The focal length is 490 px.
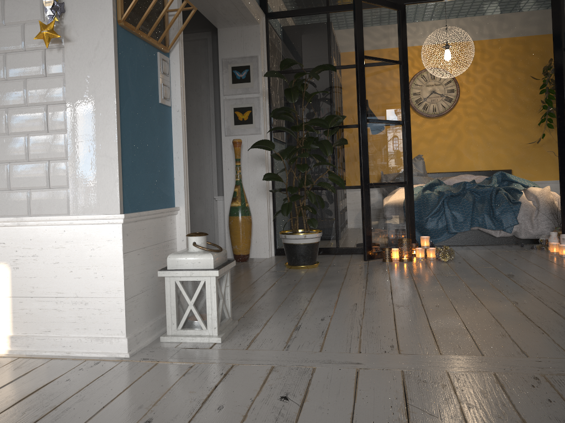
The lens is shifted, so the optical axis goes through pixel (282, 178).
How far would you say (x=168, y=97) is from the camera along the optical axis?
2527 millimetres

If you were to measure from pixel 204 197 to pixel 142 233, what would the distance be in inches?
115

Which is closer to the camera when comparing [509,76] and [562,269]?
[562,269]

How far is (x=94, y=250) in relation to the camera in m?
2.07

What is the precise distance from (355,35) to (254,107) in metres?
1.15

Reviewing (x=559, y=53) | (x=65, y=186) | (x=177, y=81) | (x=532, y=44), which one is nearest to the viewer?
(x=65, y=186)

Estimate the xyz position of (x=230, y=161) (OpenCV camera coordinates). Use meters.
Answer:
(-0.50, -0.16, 4.70)

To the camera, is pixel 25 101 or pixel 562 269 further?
pixel 562 269

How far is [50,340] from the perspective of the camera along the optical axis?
209 cm

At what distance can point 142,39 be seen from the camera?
231 centimetres

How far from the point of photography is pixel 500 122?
6.88 metres

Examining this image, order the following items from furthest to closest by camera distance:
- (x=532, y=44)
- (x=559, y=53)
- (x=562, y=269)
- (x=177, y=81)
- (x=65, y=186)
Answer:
(x=532, y=44), (x=559, y=53), (x=562, y=269), (x=177, y=81), (x=65, y=186)

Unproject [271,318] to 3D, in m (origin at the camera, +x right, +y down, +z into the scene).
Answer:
(-0.06, 0.73, 2.53)

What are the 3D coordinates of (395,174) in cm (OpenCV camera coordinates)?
(102, -3, 440)

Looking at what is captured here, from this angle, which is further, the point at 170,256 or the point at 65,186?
the point at 170,256

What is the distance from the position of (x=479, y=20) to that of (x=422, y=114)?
61.0 inches

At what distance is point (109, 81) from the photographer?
2034 mm

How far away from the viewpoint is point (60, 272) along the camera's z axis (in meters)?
2.10

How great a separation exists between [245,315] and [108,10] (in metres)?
1.63

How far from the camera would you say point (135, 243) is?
215 cm

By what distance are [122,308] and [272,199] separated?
9.11 ft

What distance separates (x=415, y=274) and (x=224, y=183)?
2.02 meters

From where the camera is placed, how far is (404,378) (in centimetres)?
170
